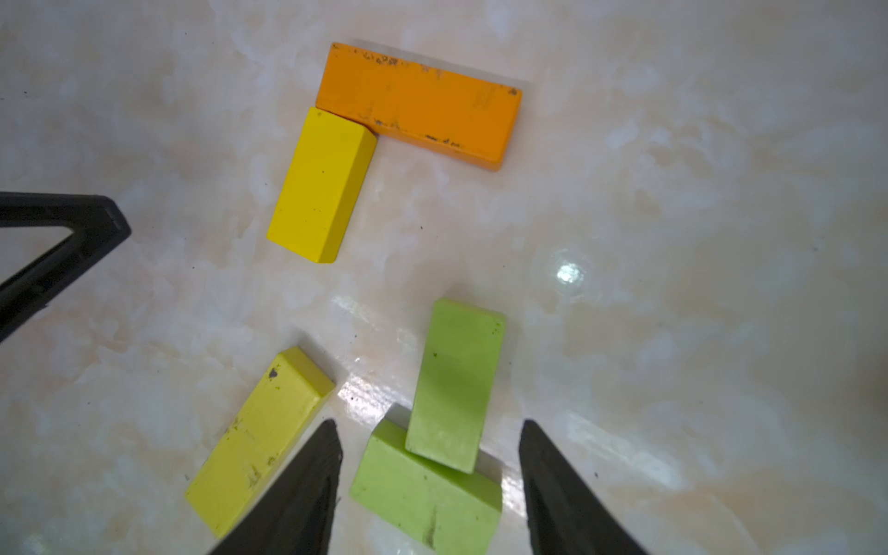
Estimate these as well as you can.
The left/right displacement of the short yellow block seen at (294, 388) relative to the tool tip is 6.5 cm to the left.
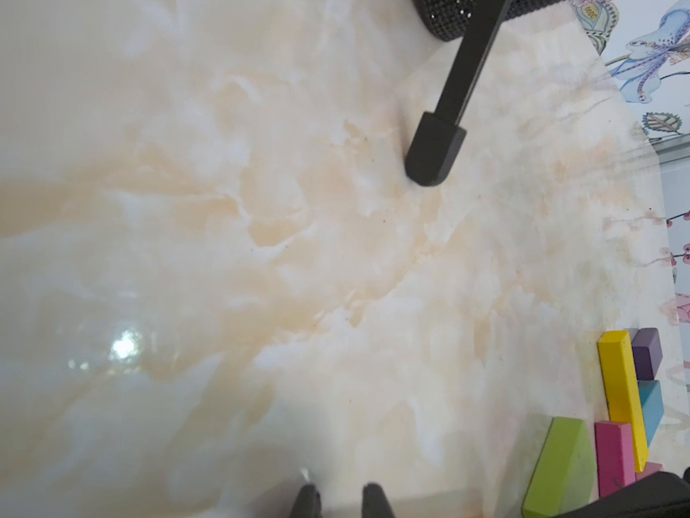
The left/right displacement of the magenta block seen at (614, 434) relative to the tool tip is 17.6 cm to the right.
